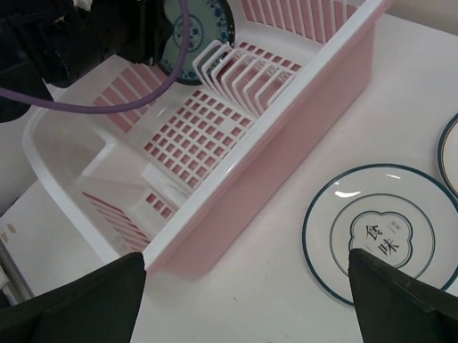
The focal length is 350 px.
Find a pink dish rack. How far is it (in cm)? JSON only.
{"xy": [164, 179], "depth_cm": 51.0}
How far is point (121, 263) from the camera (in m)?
0.127
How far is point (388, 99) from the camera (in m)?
0.488
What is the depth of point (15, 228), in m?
0.631
